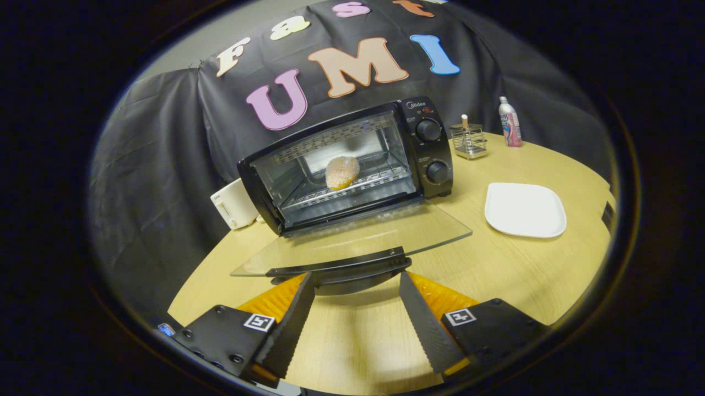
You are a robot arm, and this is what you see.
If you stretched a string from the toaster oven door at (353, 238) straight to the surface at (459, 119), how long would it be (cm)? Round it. 74
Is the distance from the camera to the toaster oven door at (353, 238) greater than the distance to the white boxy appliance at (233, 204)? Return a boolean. False
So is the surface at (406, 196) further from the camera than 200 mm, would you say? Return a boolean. True
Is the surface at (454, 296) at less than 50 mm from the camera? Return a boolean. False
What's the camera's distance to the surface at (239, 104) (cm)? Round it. 60
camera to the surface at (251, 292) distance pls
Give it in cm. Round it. 23
